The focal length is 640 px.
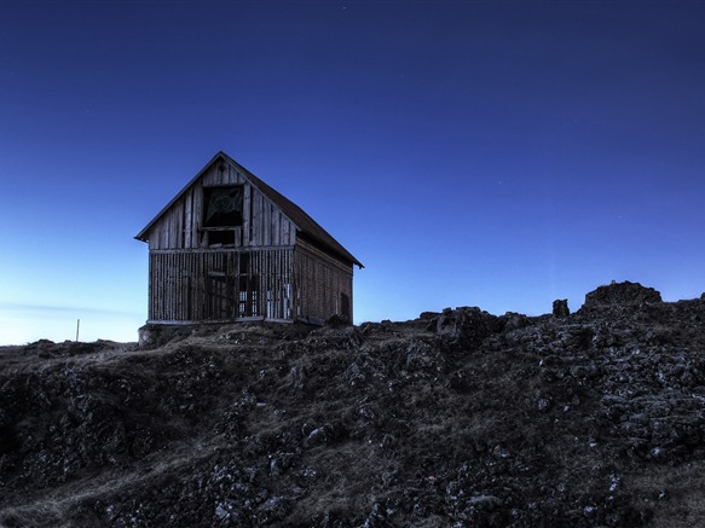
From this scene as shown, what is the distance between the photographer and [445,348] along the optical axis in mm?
23960

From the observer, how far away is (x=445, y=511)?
48.2 ft

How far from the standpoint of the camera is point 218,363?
25437 mm

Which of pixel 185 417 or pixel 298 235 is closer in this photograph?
pixel 185 417

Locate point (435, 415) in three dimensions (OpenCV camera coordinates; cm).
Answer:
(252, 456, 1936)

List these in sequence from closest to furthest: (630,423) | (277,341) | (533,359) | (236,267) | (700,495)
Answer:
1. (700,495)
2. (630,423)
3. (533,359)
4. (277,341)
5. (236,267)

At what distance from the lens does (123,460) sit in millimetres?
19880

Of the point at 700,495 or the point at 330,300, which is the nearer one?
the point at 700,495

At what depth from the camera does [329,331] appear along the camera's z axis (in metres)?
29.6

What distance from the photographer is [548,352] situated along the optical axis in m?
22.3

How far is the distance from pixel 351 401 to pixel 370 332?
7139mm

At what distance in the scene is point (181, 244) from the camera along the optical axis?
34978 millimetres

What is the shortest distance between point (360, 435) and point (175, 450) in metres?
5.87

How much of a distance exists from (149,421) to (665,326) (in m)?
19.1

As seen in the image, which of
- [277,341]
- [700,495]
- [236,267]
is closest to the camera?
[700,495]

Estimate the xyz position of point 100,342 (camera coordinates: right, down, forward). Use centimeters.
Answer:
(-1486, 465, 3864)

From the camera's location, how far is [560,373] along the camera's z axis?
20323 millimetres

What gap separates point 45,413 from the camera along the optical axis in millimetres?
22500

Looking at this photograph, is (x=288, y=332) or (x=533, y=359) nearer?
(x=533, y=359)

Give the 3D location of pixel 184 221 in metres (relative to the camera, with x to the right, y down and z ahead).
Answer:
(-9.04, -2.28, 35.04)

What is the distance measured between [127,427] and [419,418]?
9488mm

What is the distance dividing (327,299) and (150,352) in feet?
43.1

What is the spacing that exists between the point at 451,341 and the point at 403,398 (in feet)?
15.0
